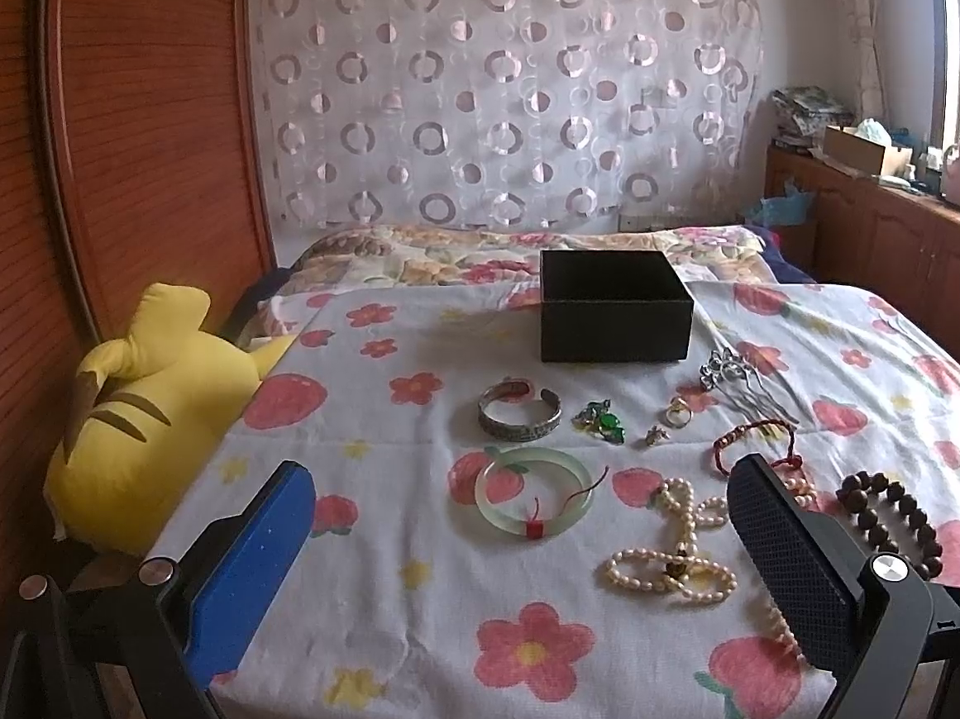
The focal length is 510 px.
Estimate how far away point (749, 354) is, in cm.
43.0
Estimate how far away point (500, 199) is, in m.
2.231
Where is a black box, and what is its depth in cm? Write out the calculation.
Pixel: (607, 303)
Opposite edges: (542, 306), (693, 306)
Size in the image = 693 − 542 = 151 px
Physical size ≈ 12.4 cm
Distance = focal length × physical size ÷ size in the image = 510 × 12.4 ÷ 151 = 41.9 cm
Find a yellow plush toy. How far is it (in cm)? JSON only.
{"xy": [134, 449], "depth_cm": 43.2}
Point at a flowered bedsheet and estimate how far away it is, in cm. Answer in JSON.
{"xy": [432, 654], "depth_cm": 19.7}
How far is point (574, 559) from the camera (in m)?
0.250
